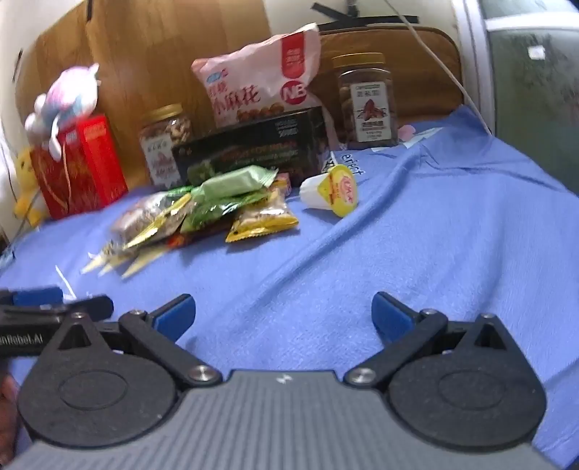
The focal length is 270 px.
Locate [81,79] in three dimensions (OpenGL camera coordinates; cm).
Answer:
(-42.2, 32.3, -37.5)

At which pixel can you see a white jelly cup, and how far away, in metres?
(331, 192), 0.221 metres

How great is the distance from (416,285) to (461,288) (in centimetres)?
2.8

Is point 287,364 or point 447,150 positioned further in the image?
point 447,150

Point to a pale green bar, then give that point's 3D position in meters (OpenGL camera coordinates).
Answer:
(235, 181), at (-0.047, 0.052, -0.261)

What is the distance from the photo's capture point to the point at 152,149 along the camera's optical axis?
0.43 m

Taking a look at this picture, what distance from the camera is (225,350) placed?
0.14m

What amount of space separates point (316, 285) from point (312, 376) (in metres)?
0.11

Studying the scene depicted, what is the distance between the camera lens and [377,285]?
0.15 meters

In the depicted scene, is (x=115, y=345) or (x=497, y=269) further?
(x=497, y=269)

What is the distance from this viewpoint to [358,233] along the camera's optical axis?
0.20m

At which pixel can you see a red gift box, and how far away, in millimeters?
(80, 166), 417 millimeters

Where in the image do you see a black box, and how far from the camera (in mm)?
(253,148), 309 mm

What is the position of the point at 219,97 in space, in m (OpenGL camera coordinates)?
(-0.111, 0.234, -0.414)

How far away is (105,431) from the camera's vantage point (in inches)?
1.23

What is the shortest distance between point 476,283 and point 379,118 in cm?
32.0

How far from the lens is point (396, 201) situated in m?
0.23

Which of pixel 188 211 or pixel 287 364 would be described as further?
pixel 188 211

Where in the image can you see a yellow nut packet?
(264, 221)

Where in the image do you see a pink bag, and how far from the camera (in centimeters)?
(264, 83), 38.4 centimeters

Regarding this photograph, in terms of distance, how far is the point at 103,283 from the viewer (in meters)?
0.22

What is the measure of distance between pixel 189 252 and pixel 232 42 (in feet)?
1.36

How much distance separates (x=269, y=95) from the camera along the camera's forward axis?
0.39m
